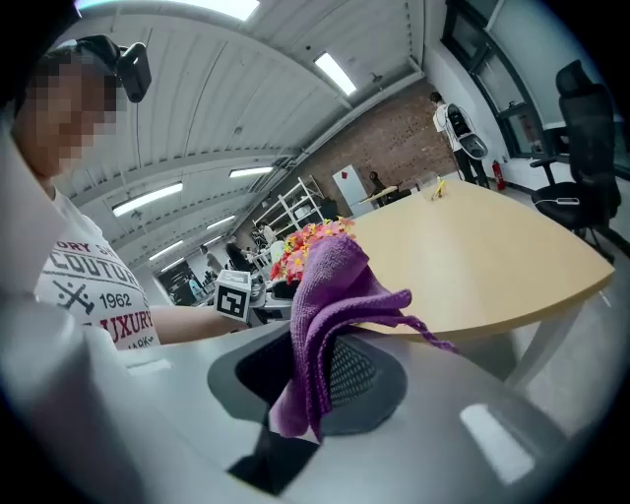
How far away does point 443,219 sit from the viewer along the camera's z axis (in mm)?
382

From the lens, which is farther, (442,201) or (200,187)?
(200,187)

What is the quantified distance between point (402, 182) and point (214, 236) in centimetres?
689.6

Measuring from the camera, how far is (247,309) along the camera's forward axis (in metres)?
0.236

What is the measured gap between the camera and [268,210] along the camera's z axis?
5.503 m

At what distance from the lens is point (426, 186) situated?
548mm

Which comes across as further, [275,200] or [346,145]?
[275,200]

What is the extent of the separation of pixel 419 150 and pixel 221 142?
424.6 centimetres

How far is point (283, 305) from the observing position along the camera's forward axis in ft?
0.799

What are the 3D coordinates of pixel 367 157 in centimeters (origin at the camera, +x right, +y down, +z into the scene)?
(149.3, -239.4, 338.1)

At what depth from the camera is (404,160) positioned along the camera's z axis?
115.75 inches

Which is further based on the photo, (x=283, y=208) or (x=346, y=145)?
(x=283, y=208)

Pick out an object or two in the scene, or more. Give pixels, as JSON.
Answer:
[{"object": "bunched purple cloth", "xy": [330, 305]}]

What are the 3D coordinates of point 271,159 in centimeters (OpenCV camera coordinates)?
(-116.8, -268.4, 398.0)

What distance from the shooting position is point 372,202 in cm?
330.8

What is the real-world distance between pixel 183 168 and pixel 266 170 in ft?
6.839

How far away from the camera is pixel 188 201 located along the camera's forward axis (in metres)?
3.223

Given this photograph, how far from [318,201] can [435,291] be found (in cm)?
470.4
